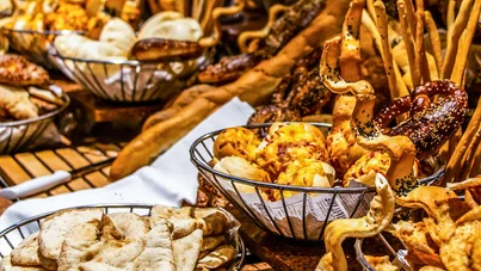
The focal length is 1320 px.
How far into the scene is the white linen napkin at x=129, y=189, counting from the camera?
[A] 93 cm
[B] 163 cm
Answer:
B
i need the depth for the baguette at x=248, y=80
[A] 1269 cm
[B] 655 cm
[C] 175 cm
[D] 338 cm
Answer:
C
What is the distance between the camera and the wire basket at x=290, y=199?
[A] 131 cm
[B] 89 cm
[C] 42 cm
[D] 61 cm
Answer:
A
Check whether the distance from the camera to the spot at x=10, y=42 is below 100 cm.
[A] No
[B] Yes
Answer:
A
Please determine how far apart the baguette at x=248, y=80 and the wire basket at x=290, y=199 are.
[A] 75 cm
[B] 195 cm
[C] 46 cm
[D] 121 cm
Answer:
C
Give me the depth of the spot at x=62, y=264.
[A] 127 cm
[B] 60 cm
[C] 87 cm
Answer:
A
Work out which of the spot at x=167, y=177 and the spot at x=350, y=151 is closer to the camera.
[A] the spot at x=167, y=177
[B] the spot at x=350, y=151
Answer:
B
